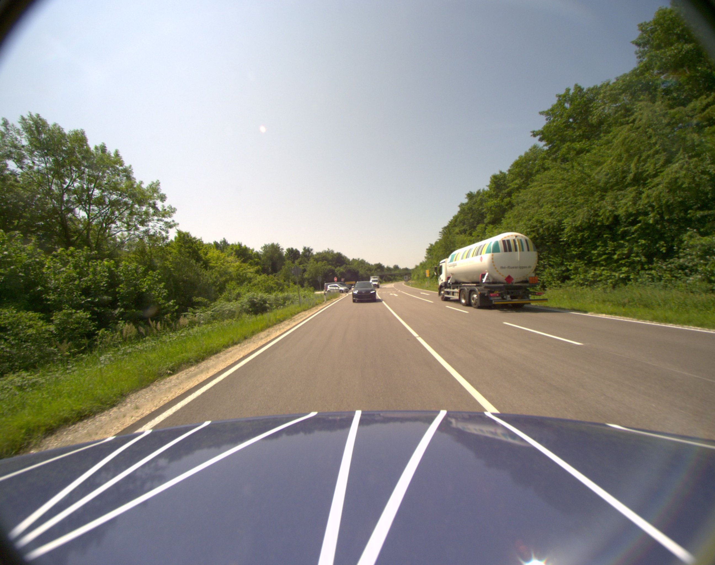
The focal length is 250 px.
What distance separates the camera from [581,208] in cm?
1619

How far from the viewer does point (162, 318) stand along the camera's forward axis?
10.9 meters

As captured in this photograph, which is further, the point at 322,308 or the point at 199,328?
the point at 322,308

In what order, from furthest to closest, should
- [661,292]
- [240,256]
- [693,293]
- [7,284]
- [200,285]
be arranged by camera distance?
[240,256], [200,285], [661,292], [693,293], [7,284]

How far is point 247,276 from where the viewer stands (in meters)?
22.8

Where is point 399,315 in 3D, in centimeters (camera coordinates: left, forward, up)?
(-197, 1233, -147)

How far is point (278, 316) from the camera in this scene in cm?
1253

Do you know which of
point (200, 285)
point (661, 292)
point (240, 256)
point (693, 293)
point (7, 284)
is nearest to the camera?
point (7, 284)

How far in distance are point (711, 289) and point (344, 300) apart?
20.5 meters

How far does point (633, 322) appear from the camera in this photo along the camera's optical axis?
8.94m

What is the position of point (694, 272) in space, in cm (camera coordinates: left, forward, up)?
(-1453, 1089, 57)

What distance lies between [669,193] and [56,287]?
83.1ft

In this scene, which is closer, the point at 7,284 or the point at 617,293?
the point at 7,284

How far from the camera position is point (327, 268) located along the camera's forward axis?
74.3m

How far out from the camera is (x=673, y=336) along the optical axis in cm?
652

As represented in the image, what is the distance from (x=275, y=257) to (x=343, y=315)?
2546 inches

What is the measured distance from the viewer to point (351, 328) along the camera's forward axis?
9351 millimetres

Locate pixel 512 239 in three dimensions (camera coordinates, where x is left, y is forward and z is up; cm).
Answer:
(-609, 996, 182)

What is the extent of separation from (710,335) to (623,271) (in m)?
8.39

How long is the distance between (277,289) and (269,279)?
1586 mm

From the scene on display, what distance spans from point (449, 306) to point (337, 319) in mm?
7525

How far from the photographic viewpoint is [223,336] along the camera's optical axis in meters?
7.72
